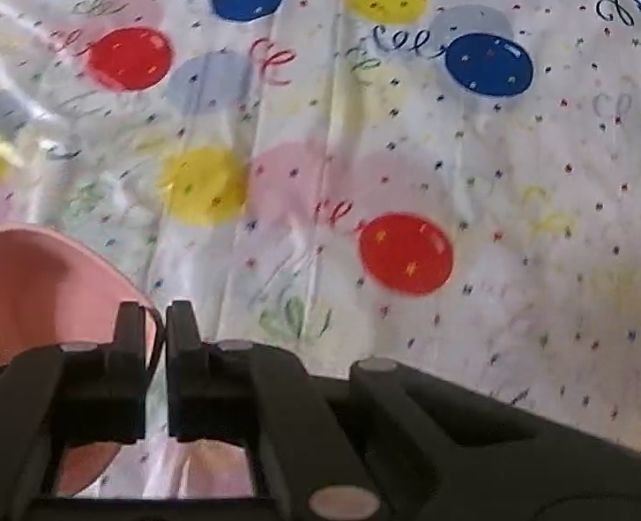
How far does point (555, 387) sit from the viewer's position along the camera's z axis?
0.881 ft

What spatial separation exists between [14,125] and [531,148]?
27.5 centimetres

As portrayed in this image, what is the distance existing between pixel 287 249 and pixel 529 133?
12.8cm

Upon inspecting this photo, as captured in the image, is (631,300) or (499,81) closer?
(631,300)

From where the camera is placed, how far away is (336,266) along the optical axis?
0.955ft

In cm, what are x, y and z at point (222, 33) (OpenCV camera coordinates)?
(-5.0, -12.2, 33.6)

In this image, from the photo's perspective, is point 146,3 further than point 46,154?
Yes

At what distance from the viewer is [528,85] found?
0.310 metres

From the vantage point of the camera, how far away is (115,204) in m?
0.311

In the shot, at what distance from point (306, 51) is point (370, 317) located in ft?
0.461

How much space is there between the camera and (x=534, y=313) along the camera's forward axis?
278 millimetres

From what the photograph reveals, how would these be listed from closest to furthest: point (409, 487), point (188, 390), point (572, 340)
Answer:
point (409, 487) → point (188, 390) → point (572, 340)

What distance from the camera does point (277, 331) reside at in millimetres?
286

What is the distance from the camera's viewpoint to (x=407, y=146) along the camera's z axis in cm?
30.7

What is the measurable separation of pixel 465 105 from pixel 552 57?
5.7 centimetres

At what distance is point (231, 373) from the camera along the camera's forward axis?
0.340 ft

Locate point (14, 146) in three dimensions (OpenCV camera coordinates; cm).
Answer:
(-16.5, -6.0, 32.6)

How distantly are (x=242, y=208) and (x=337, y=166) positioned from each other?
49mm

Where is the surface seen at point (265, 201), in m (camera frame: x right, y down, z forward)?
(-0.025, -0.027, 0.304)

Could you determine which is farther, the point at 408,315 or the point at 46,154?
the point at 46,154

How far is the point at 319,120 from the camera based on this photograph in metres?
0.315

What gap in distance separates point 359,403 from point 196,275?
0.214m

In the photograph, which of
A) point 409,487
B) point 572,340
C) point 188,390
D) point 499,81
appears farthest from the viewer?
point 499,81
